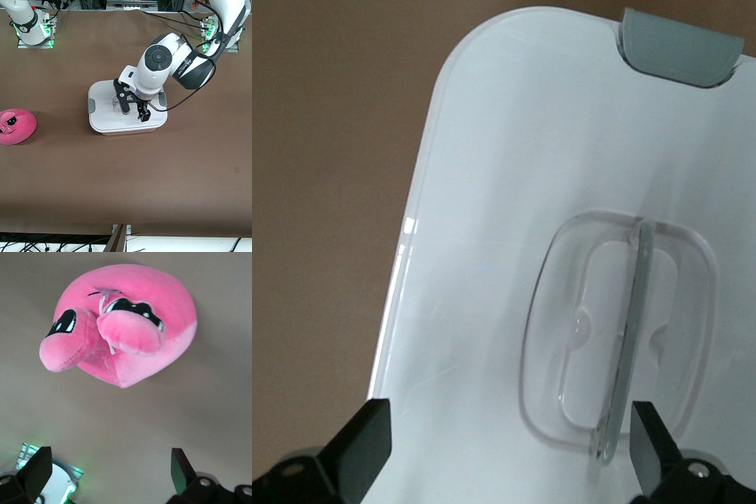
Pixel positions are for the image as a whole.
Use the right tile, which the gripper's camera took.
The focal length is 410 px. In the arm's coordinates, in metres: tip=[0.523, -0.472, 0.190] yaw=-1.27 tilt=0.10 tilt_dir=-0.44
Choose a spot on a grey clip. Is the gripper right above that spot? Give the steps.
Grey clip: at (680, 47)
Spot straight below the gripper: (511, 375)
Error right in the picture ~ 0.097 m
Error up in the picture ~ 0.175 m
Picture right, in the arm's axes = (cos(yaw), sin(yaw)) = (cos(-1.27), sin(-1.27)) = (0.296, -0.955)
Picture up, in the arm's axes = (-sin(yaw), cos(yaw)) = (0.955, 0.296)
Move = error right * picture right + error up * picture up = 0.097 * (0.296, -0.955) + 0.175 * (0.955, 0.296) = (0.196, -0.041) m
Target = tip + move = (0.523, -0.472) + (0.196, -0.041) = (0.719, -0.513) m
Length of the move = sqrt(0.196**2 + (-0.041)**2) = 0.200 m
Lined up (within 0.02 m)? 0.200 >= 0.02, so no
